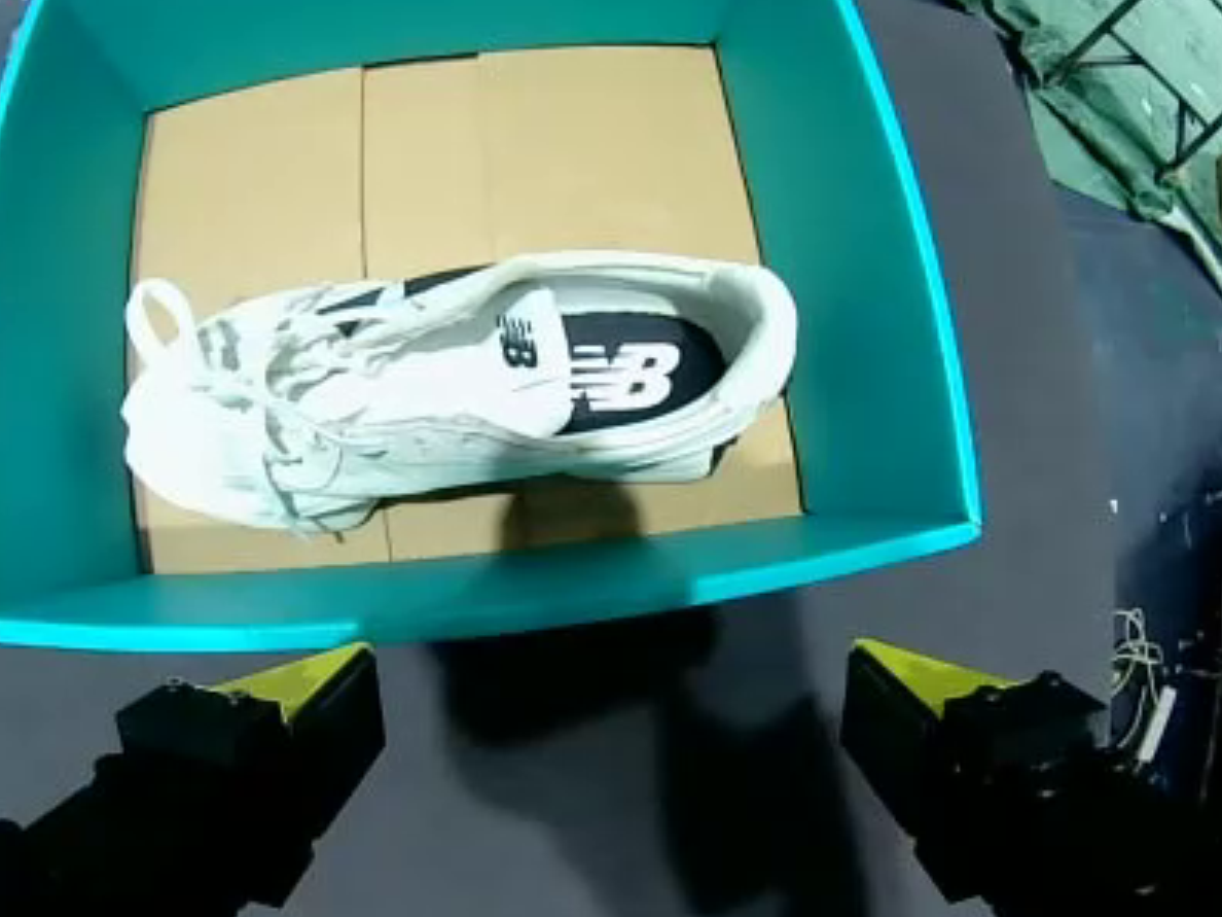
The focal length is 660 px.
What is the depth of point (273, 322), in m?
0.237
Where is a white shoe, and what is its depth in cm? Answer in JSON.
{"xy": [448, 393], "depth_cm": 22.5}
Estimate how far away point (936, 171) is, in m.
0.386
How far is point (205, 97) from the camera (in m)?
0.301
